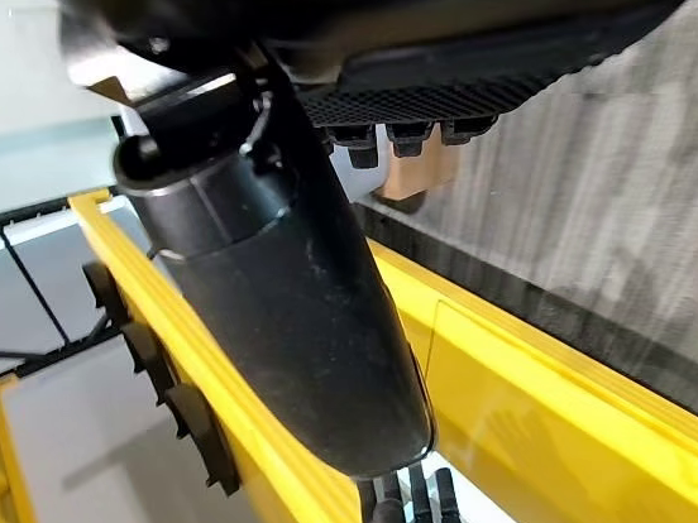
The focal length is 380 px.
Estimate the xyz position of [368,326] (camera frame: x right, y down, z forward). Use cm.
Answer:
(0.4, 1.3, 7.5)

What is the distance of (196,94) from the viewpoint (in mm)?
52

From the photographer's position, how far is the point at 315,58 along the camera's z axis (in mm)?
52

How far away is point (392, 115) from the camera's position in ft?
0.28

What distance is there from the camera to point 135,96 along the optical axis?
0.172 feet

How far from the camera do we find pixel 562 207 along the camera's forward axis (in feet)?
2.25

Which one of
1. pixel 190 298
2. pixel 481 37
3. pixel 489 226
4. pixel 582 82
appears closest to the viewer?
pixel 481 37

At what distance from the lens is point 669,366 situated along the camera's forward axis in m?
0.64

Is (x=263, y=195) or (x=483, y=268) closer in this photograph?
(x=263, y=195)

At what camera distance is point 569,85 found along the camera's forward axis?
0.60 metres

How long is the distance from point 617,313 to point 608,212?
19.3 cm

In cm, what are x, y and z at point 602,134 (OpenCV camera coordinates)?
(40.8, -20.5, 59.3)

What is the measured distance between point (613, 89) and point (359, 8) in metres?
0.69

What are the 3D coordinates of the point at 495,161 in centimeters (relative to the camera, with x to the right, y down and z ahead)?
(29.7, -20.5, 75.9)

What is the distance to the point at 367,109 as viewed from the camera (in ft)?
0.26

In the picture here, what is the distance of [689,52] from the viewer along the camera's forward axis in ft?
1.57

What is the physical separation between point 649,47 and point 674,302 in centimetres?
39.4

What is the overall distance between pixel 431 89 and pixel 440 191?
0.86 meters

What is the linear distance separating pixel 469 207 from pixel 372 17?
0.86 m

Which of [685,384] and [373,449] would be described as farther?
[685,384]

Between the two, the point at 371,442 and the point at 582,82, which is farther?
the point at 582,82

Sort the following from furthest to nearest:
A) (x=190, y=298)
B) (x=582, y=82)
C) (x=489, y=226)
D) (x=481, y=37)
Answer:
(x=489, y=226)
(x=582, y=82)
(x=190, y=298)
(x=481, y=37)
